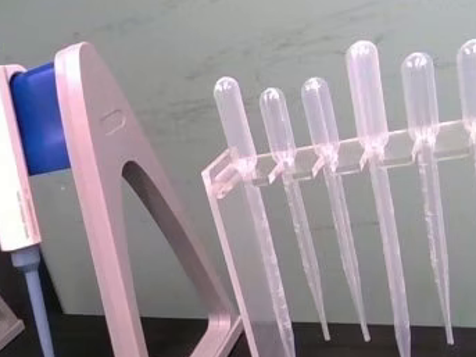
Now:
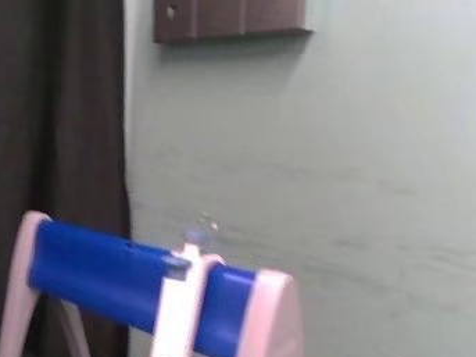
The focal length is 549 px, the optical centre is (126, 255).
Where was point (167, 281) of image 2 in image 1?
out of view
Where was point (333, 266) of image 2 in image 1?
[196, 102]
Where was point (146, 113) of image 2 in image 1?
out of view
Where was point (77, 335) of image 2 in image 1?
out of view
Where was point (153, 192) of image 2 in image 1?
hidden
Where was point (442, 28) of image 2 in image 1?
out of view
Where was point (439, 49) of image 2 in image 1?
out of view
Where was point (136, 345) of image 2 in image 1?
[58, 273]
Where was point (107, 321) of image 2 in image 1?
hidden
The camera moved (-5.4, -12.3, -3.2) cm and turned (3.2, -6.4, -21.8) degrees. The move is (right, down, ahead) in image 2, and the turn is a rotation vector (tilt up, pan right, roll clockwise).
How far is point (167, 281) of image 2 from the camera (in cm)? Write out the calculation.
In image 1: out of view, so can't triangulate
Estimated depth ≈ 40.1 cm
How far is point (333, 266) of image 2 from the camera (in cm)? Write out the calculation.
In image 1: (196, 102)
Lens distortion: small
Without the rotation = (196, 102) rotated by (-3.2, 6.4, 21.8) degrees = (304, 179)
Shift in y = 179 - 266 = -87 px
Pixels from centre = 179 - 255 = -76 px
Depth = (focal length · move down - pixels from centre · move ahead) / shift = (549 · (-12.3) - (-76) · (-3.2)) / (-87) = (-6752.7 - 243.2) / (-87) = -6995.9 / (-87) = 80.4 cm
